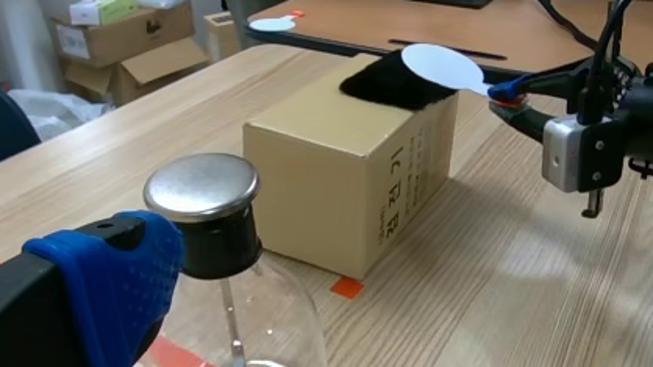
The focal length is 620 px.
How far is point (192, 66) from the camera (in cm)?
227.2
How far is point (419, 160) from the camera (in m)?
0.484
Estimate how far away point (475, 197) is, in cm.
54.3
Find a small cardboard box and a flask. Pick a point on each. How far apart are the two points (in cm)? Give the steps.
Small cardboard box: pixel (150, 28), depth ≈ 221.0 cm
Flask: pixel (235, 366), depth ≈ 28.7 cm
Gap across the image ≈ 105.7 cm
Depth gap = 221.0 − 28.7 = 192.3 cm
Straight-line distance = √(gap across the image² + depth gap²) = √(105.7² + 192.3²) = 219.4 cm
